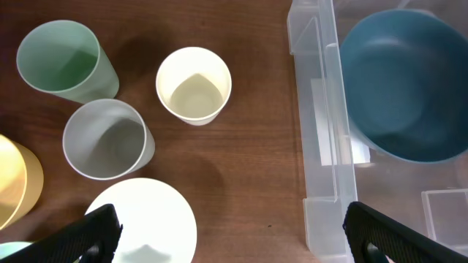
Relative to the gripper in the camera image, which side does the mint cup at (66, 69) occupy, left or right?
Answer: Left
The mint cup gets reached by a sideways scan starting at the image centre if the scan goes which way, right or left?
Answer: Left
